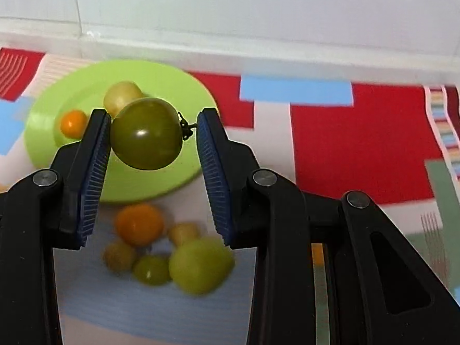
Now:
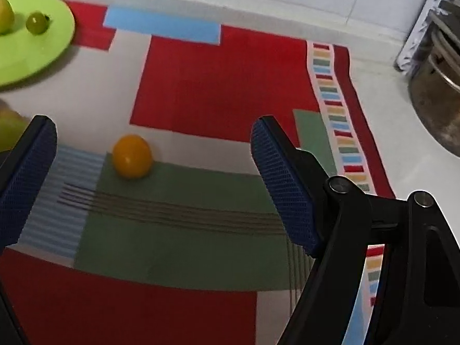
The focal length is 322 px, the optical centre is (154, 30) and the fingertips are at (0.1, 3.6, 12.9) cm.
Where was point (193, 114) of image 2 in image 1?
[344, 183]
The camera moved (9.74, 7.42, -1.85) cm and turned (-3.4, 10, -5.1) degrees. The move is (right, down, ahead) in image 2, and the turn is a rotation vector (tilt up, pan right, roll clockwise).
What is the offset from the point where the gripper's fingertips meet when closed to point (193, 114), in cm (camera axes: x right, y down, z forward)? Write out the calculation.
Same point in image 1: (344, 183)
Lens distortion: too large to triangulate
Depth by eye ~ 31.4 cm
Right of the camera ~ 3.9 cm
Down from the camera ~ 8.4 cm
Offset = (right, down, depth) - fingertips = (3.9, 8.4, 31.4) - (0.1, 3.6, 12.9) = (3.8, 4.8, 18.5) cm
Would the fingertips close on that exact spot? no
